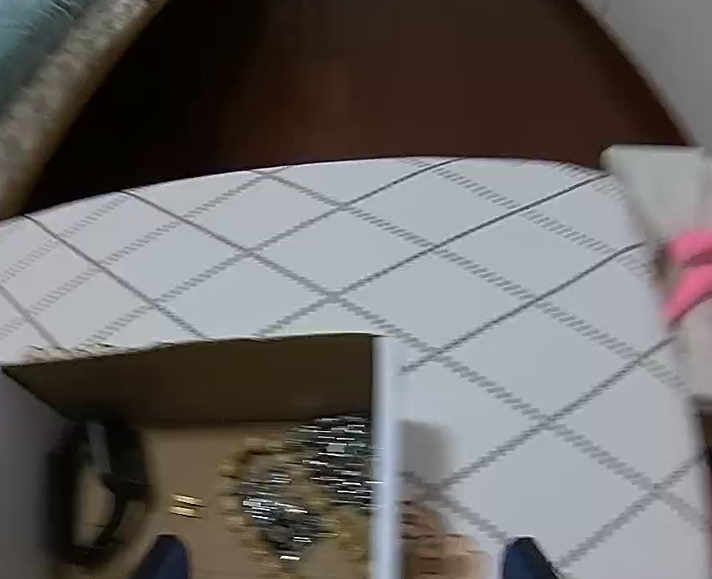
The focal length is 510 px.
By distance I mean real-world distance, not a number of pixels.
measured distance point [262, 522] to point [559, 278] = 19.4 cm.
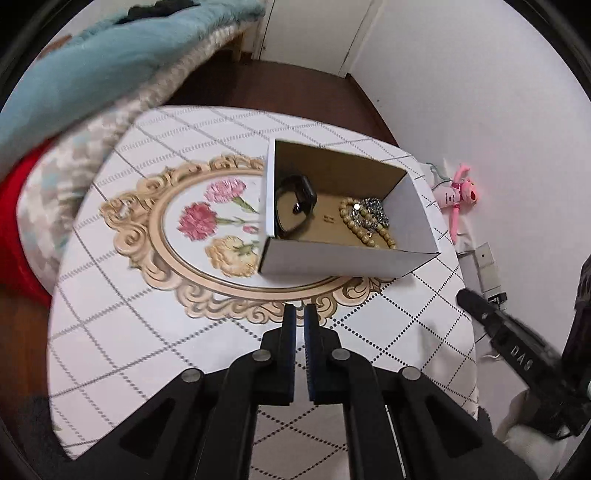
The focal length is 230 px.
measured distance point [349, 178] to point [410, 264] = 12.5 cm.
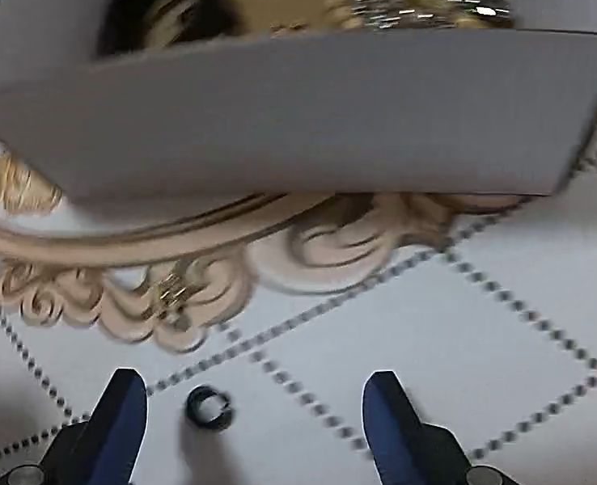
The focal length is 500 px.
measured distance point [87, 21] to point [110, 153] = 7.8 cm.
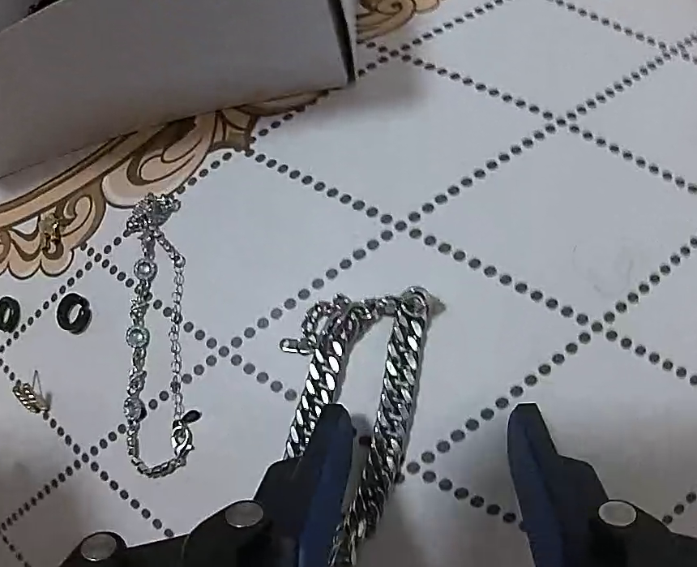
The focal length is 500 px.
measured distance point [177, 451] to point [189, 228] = 6.9 cm.
